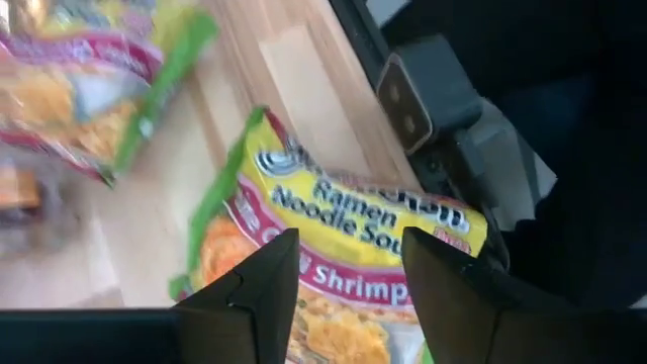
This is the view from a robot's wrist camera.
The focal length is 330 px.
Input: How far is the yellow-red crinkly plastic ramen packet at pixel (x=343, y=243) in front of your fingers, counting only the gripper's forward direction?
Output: 1.2 in
